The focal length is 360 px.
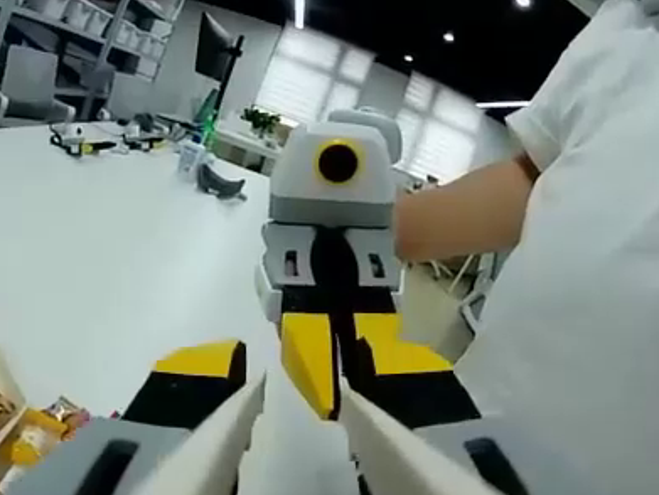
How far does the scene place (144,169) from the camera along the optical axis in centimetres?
110.5

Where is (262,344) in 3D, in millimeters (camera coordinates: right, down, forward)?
(-104, 158, 550)

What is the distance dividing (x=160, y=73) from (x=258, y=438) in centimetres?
516.6

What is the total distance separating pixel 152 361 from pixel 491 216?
0.442 m

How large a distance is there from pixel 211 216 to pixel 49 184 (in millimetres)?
471

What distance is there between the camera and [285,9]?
15.005 ft

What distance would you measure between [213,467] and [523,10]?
13.312 feet

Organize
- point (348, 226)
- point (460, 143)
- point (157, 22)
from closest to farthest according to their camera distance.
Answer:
1. point (348, 226)
2. point (157, 22)
3. point (460, 143)

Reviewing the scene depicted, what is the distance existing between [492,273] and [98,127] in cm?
212.2

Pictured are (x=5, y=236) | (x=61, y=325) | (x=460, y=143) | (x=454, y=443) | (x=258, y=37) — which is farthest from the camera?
(x=460, y=143)

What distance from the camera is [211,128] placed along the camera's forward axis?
125.4 centimetres

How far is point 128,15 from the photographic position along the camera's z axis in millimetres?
2950

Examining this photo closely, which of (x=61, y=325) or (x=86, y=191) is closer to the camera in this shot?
(x=61, y=325)

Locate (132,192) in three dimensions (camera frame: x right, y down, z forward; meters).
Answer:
(-0.545, -0.136, 0.870)

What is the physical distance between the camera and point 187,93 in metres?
4.289

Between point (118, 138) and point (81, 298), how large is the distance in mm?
1148

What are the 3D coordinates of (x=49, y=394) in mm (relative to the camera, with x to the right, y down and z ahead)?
(-286, 176, 268)

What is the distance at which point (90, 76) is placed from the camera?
8.496ft

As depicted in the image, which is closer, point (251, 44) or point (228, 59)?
point (228, 59)

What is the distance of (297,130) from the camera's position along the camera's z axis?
0.197m

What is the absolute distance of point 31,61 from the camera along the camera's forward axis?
152.4 cm

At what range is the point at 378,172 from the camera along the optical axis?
0.206 metres

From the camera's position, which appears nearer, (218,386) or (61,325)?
(218,386)
